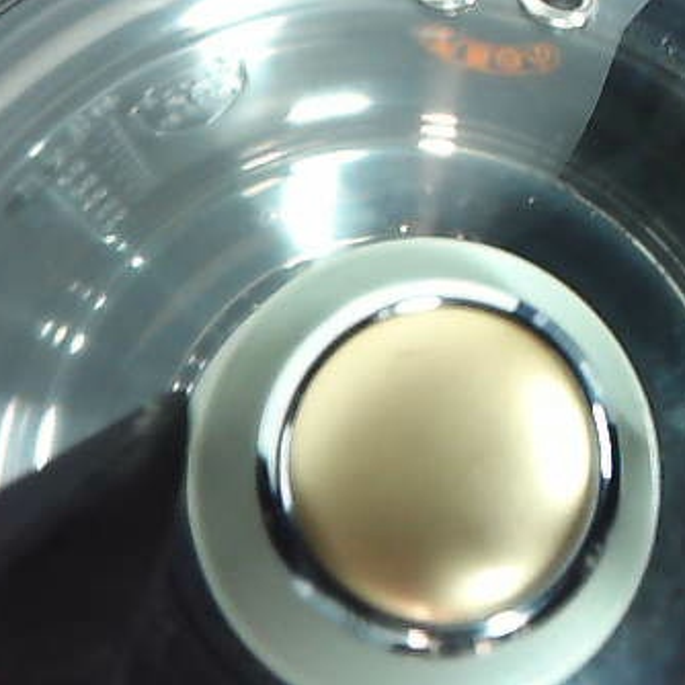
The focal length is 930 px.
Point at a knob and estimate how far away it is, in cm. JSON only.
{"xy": [448, 470], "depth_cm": 11.6}
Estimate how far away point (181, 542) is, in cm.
12.2
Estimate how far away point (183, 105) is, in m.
0.201
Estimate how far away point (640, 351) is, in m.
0.205
